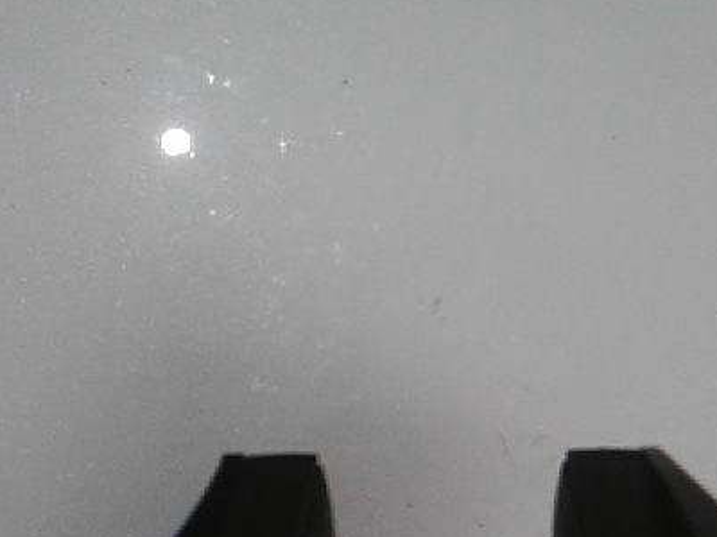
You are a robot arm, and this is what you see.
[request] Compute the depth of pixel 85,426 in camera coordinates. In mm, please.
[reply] 312
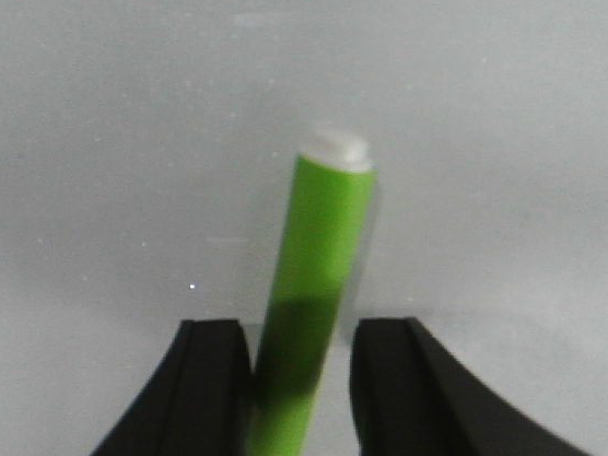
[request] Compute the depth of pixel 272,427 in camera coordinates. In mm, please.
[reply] 126
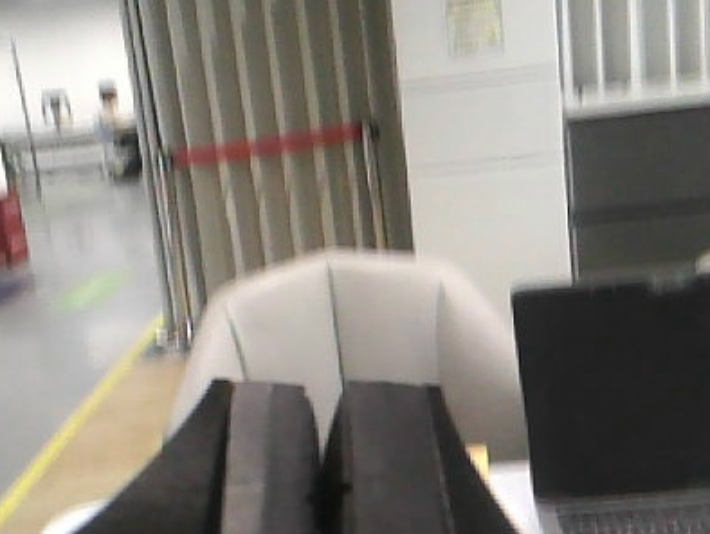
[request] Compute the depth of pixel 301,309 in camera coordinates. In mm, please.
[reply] 1206
